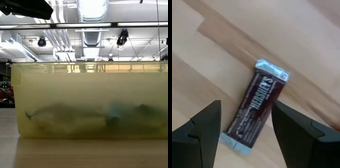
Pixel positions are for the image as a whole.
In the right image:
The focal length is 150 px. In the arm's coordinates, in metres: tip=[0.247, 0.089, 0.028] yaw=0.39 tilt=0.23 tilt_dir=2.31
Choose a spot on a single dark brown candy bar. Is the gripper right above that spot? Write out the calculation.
Single dark brown candy bar: at (258, 105)
Going straight down, the gripper lands at: (250, 98)
Error right in the picture ≈ 0.008 m
Error up in the picture ≈ -0.007 m
Picture right, in the arm's axes = (cos(yaw), sin(yaw)) = (cos(0.39), sin(0.39)) = (0.925, 0.380)
Picture up, in the arm's axes = (-sin(yaw), cos(yaw)) = (-0.380, 0.925)
Move = error right * picture right + error up * picture up = 0.008 * (0.925, 0.380) + (-0.007) * (-0.380, 0.925) = (0.010, -0.003) m
New position = tip + move = (0.247, 0.089) + (0.010, -0.003) = (0.257, 0.086) m
Distance to move = sqrt(0.010^2 + (-0.003)^2) = 0.010 m
Lined up (within 0.02 m)? 0.010 < 0.02, so yes
